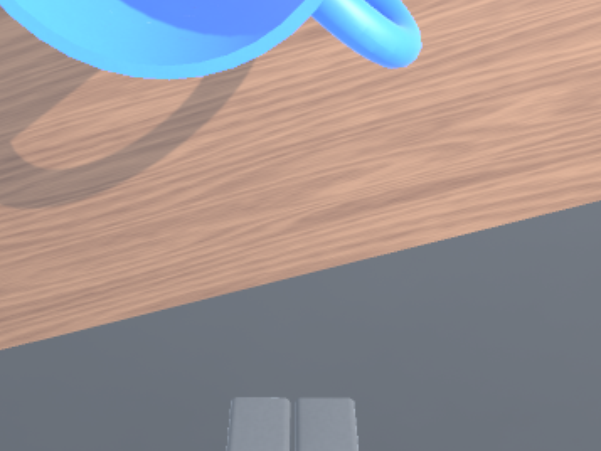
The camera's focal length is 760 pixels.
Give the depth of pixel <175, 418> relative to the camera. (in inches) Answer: It's about 13.7 in away.
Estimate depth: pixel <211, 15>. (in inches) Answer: Roughly 7.0 in from the viewpoint.
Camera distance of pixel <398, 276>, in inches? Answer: The camera is 12.1 in from pixel <398, 276>.
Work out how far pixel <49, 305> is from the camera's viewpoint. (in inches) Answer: About 12.1 in.
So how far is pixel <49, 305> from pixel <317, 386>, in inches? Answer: My estimate is 4.8 in.
